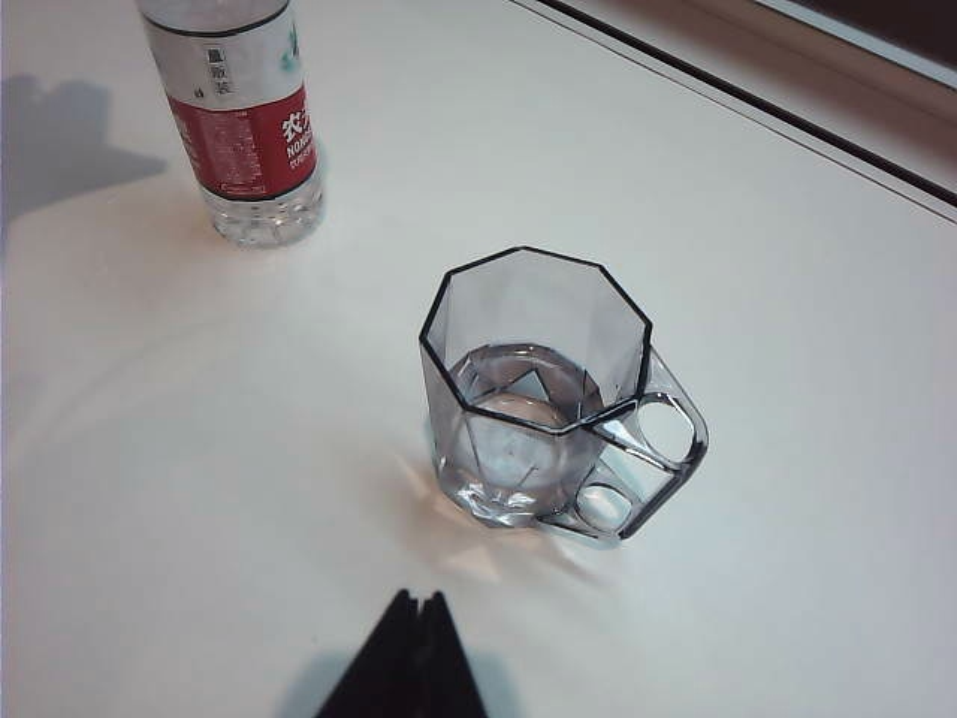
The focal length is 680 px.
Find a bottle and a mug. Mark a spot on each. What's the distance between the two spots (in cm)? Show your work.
Bottle: pixel (225, 53), depth ≈ 28.2 cm
Mug: pixel (543, 367), depth ≈ 29.9 cm
Difference across the image ≈ 18.6 cm
Depth difference = 29.9 − 28.2 = 1.7 cm
Distance = √(difference across the image² + depth difference²) = √(18.6² + 1.7²) = 18.7 cm
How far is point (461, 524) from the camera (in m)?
0.294
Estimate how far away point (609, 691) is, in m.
0.260
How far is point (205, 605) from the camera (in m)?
0.267
